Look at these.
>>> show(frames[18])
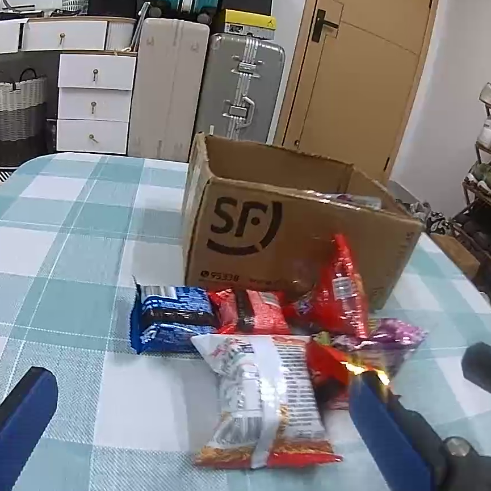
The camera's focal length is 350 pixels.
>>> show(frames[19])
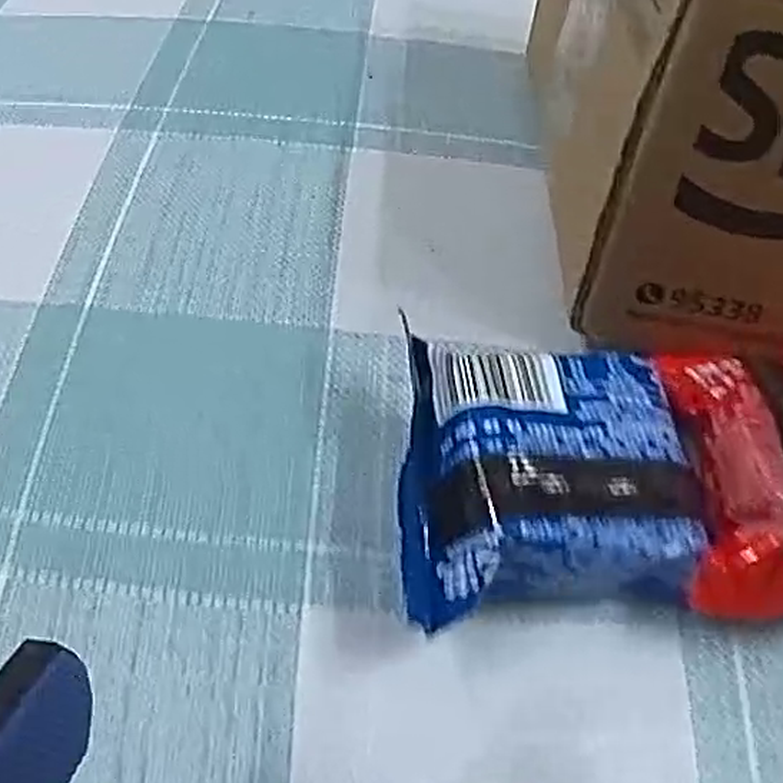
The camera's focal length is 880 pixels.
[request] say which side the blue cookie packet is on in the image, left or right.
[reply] right
